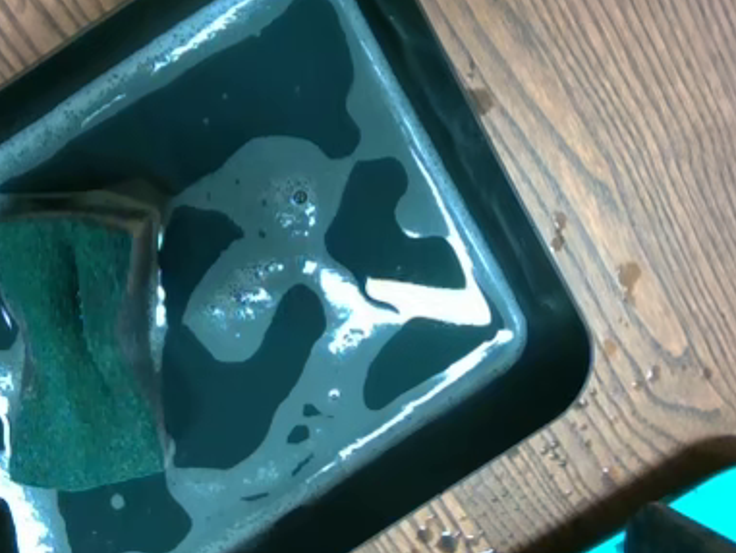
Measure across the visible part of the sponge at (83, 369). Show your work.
Physical size ≈ 9.7 cm
Edge pixels: (58, 198), (100, 483)
Size in the image = √((100 - 58)² + (483 - 198)²) = 288 px
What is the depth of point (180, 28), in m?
0.205
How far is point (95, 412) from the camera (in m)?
0.204
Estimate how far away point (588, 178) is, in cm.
24.8
